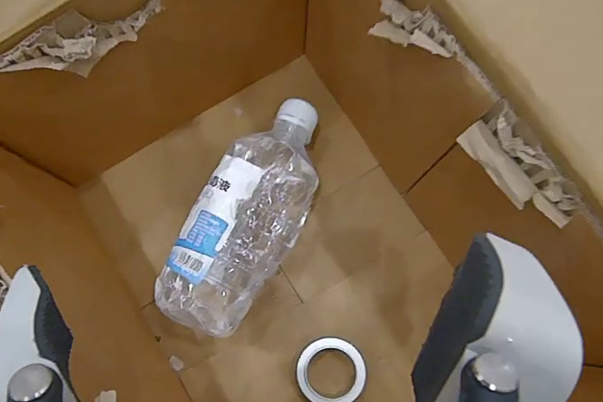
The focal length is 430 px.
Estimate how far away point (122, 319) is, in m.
0.29
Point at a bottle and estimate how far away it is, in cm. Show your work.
Pixel: (246, 218)
Edges: (186, 324), (311, 105)
Apparent size = sqrt((311 - 186)^2 + (324 - 105)^2) = 252 px
True size ≈ 17.7 cm
Depth = focal length * true size / apparent size = 430 * 17.7 / 252 = 30.2 cm
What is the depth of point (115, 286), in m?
0.32
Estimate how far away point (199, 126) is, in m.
0.36
